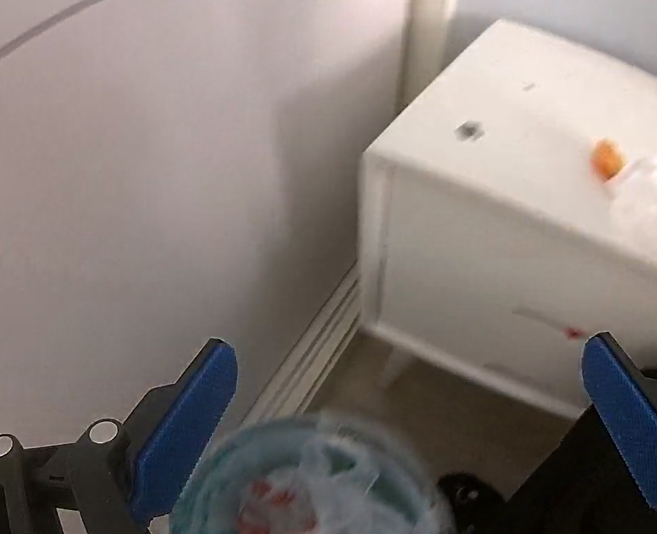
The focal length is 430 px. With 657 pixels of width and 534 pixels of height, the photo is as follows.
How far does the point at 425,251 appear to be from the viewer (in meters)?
0.341

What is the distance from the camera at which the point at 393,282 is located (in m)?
0.391

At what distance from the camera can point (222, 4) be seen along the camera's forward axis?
0.252 m

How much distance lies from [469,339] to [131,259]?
1.029 feet

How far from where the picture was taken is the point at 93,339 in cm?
28.7

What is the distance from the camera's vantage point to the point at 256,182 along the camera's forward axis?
15.81 inches

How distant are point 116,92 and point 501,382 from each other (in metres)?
0.440

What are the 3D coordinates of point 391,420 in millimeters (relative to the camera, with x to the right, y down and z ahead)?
(106, 283, 740)

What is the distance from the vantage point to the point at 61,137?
0.200m

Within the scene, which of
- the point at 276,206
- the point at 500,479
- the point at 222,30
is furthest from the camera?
the point at 500,479

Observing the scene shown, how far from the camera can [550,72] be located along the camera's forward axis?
1.182ft

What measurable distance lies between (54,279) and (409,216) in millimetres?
264

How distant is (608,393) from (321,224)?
49.4 centimetres

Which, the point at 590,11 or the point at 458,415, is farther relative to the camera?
the point at 458,415

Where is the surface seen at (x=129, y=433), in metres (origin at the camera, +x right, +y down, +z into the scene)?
(-0.040, 0.033, 0.073)

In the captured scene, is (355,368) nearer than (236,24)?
No

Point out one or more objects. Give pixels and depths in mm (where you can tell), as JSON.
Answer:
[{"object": "white nightstand", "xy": [481, 201], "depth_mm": 279}, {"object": "round trash bin", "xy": [308, 533]}]

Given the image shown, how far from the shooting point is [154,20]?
0.700 feet
